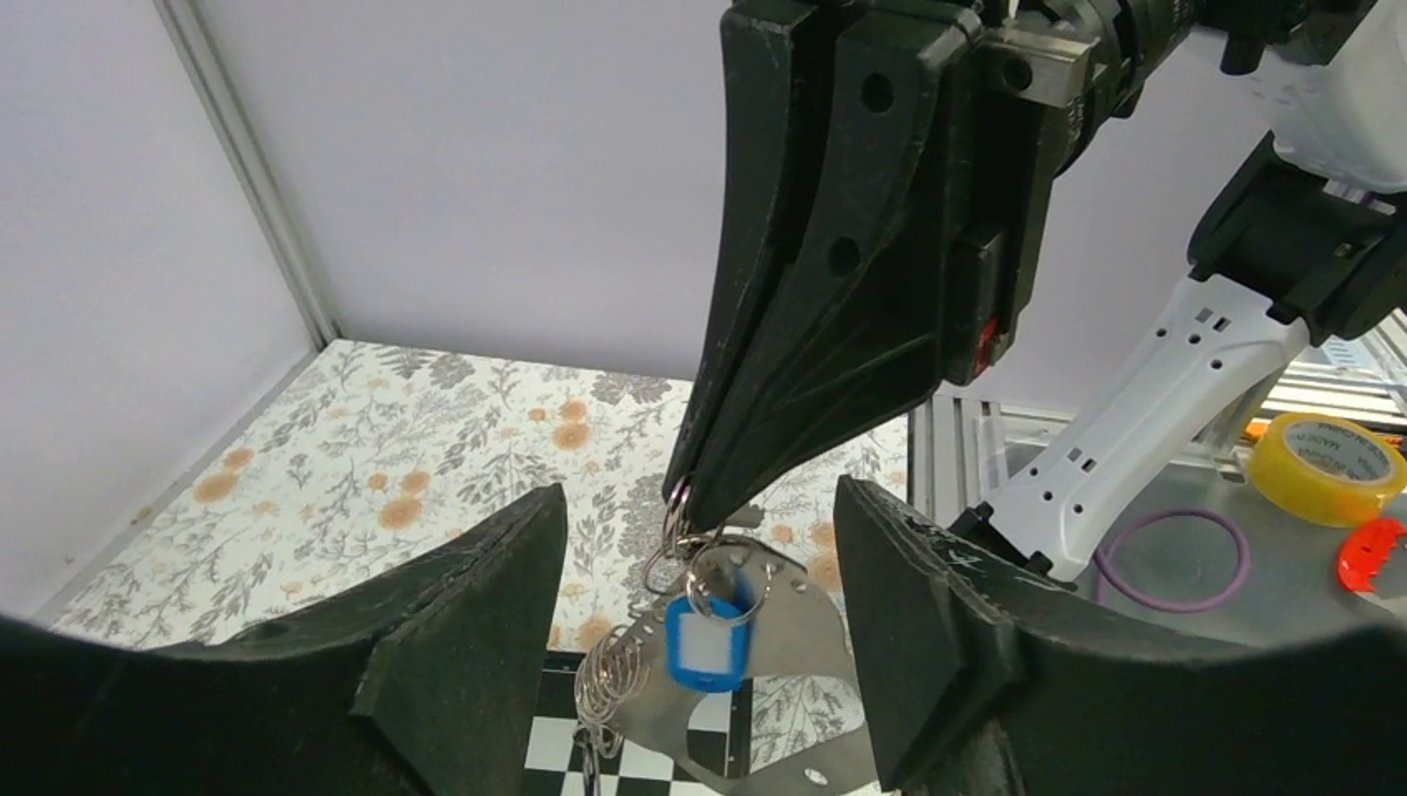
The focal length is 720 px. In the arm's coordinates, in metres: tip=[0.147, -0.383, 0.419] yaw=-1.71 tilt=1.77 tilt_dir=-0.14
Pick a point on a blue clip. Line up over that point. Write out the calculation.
Blue clip: at (705, 647)
Where the gripper would land: (702, 623)
Error right in the image ≈ 0.002 m
Error up in the image ≈ -0.004 m
Image right, in the arm's axes = (cos(yaw), sin(yaw)) = (cos(-1.71), sin(-1.71)) = (-0.139, -0.990)
Image up, in the arm's axes = (-sin(yaw), cos(yaw)) = (0.990, -0.139)
Move = error right · image right + error up · image up = 0.002 · (-0.139, -0.990) + (-0.004) · (0.990, -0.139) = (-0.004, -0.001) m
New position = tip + move = (0.147, -0.383) + (-0.004, -0.001) = (0.143, -0.384) m
Length of the move = √((-0.004)² + (-0.001)²) = 0.004 m
Lined up before moving (within 0.02 m)? 0.004 < 0.02, so yes
